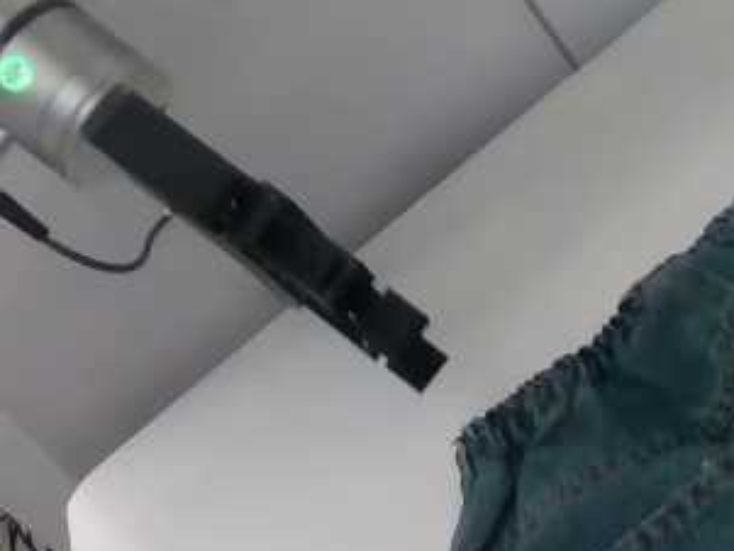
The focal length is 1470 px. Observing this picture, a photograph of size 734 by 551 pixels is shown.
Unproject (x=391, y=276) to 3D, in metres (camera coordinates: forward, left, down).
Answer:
(0.825, -0.014, 0.001)

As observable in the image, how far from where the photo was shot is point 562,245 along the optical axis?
70.9 centimetres

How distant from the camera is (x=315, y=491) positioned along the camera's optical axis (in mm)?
674

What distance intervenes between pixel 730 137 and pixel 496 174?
0.19m

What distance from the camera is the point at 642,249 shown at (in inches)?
25.53

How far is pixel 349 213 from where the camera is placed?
912 mm

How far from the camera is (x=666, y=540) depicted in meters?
0.47

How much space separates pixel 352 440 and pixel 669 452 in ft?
0.72

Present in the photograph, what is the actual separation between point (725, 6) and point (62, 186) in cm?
39.4

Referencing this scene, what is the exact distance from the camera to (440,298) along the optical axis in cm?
75.4

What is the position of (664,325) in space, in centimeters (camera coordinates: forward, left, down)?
(54.4, -11.0, 1.9)

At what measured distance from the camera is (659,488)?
49.0cm

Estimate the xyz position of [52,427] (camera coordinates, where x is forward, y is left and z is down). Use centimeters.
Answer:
(91.8, 18.8, 9.1)

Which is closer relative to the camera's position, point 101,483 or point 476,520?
point 476,520

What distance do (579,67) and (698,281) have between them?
0.39 m

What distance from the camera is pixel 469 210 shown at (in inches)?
32.50

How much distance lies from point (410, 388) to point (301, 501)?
7.1cm

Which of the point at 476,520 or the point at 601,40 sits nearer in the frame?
the point at 476,520

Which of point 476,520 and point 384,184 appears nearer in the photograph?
point 476,520

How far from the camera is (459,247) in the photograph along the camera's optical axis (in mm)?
791
